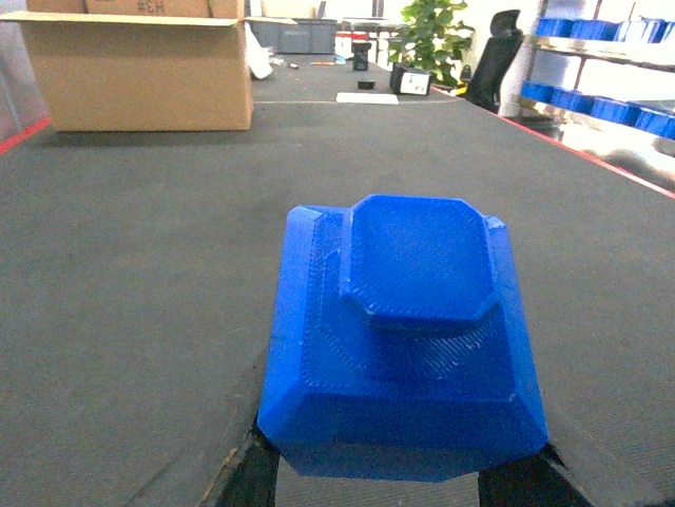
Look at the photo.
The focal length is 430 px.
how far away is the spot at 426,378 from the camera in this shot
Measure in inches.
It's roughly 2.6 in from the lens.
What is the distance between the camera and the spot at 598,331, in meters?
Depth: 0.442 m.
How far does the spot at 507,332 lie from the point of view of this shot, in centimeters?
7.1 cm from the camera.
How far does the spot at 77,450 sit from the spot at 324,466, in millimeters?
316 mm or so.
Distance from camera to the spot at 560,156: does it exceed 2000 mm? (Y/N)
N
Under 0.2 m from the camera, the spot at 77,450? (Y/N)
N
